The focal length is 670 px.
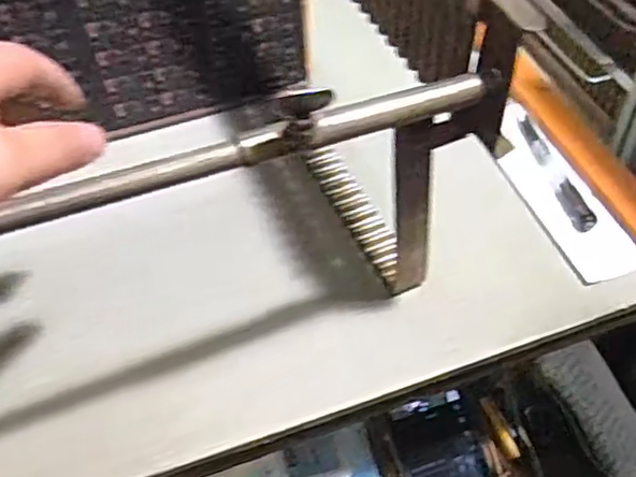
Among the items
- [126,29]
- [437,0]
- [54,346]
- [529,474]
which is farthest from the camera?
[529,474]

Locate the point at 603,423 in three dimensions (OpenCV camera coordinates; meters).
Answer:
(0.280, 0.183, 0.615)

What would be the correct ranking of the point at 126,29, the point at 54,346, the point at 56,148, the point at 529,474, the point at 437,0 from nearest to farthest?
the point at 56,148
the point at 437,0
the point at 54,346
the point at 126,29
the point at 529,474

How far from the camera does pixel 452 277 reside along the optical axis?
484 millimetres

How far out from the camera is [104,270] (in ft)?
1.68

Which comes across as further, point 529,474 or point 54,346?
point 529,474

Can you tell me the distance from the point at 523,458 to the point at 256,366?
0.29 metres

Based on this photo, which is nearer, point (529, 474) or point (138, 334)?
point (138, 334)

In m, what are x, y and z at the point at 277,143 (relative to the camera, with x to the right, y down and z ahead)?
(-0.015, -0.042, 0.311)

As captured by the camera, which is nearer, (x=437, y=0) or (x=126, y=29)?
(x=437, y=0)

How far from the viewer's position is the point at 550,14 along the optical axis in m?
0.83

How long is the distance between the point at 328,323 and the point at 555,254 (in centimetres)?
17.8

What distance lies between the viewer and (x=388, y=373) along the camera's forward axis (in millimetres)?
469

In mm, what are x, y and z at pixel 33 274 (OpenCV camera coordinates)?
(-188, 26, 508)

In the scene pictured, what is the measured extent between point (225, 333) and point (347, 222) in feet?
0.40

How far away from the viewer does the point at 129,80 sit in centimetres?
57.0

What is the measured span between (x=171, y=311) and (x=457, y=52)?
0.883 feet

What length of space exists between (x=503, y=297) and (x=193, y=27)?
0.32m

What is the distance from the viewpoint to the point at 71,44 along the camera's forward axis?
1.756 ft

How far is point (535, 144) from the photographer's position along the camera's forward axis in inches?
22.46

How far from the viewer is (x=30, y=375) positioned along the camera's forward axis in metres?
0.47

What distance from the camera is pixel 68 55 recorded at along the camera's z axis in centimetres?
53.9
